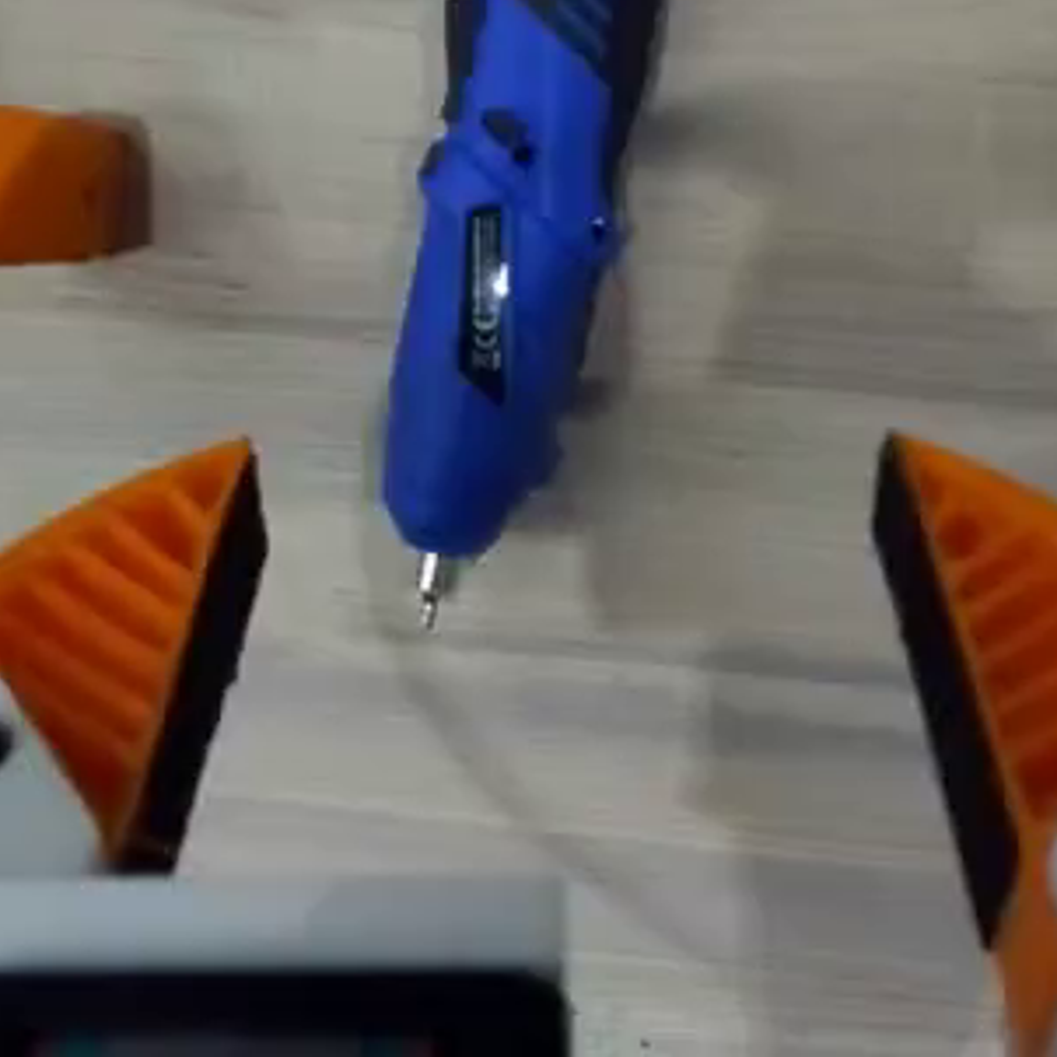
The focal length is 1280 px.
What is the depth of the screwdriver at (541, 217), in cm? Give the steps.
Physical size ≈ 5.4 cm
Edge pixels: (421, 198), (621, 231)
Size in pixels = √((621 − 421)² + (231 − 198)²) = 203 px
Distance from the camera = focal length × physical size / size in pixels = 1280 × 5.4 / 203 = 34.0 cm
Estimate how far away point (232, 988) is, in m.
0.10
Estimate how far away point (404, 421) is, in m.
0.34
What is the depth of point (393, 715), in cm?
39.4
